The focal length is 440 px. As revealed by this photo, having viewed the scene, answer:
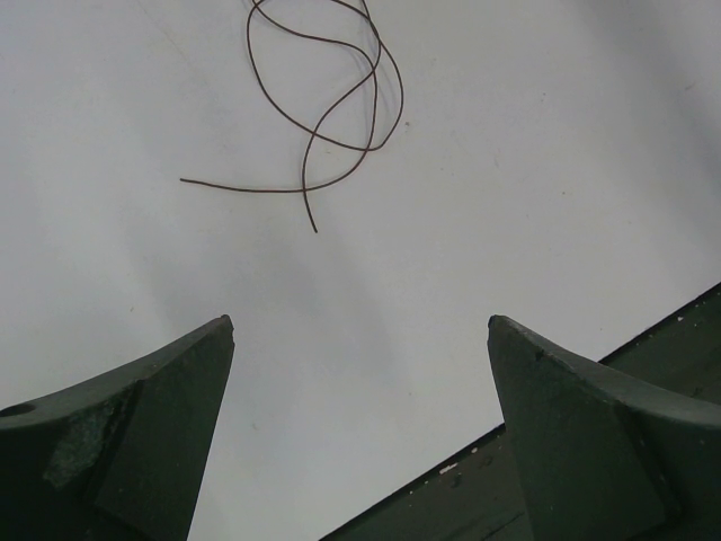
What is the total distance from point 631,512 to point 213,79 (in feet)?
1.228

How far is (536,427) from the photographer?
10.8cm

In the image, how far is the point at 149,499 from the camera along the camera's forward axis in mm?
92

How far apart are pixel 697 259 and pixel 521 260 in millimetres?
166

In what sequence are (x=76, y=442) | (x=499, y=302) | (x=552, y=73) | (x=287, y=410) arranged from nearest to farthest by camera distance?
(x=76, y=442) → (x=287, y=410) → (x=499, y=302) → (x=552, y=73)

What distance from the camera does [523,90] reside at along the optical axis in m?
0.380

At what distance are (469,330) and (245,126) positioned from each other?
24.1 cm

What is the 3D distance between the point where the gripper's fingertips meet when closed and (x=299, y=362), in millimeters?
197

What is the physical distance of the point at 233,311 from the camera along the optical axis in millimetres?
332

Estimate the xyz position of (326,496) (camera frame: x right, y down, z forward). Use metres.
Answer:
(-0.029, 0.166, 0.328)

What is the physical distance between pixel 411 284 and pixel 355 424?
0.116m

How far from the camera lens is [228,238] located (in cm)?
33.7

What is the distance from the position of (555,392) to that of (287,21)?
367mm

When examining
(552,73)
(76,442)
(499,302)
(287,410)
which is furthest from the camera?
(552,73)

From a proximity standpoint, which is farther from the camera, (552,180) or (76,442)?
(552,180)

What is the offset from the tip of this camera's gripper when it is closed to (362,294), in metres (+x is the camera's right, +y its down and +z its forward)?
(0.000, -0.001, 0.196)

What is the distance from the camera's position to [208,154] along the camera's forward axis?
13.42 inches

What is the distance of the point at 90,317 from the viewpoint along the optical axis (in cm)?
31.8

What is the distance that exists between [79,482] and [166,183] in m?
0.304

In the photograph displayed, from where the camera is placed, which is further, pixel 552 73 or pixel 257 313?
pixel 552 73

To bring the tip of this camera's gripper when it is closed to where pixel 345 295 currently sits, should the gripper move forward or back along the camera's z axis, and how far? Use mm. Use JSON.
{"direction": "forward", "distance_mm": 194}

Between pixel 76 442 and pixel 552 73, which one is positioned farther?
pixel 552 73

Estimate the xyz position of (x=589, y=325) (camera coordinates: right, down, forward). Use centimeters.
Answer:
(18.9, 4.3, 36.7)

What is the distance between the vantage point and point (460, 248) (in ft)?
1.178

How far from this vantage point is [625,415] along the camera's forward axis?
2.83 inches

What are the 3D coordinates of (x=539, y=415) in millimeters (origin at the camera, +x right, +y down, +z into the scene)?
(43, 35, 107)

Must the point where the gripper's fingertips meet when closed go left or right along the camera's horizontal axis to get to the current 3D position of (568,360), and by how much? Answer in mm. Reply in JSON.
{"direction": "right", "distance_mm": 50}
